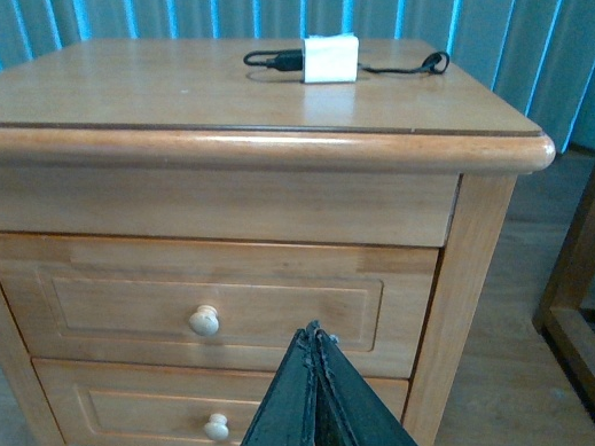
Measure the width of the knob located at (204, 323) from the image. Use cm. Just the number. 2.4
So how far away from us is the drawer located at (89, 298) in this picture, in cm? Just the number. 40.6
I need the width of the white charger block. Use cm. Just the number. 4.7
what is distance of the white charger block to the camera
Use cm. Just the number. 39.5
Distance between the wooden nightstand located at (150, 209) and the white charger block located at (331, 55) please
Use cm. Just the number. 20.5
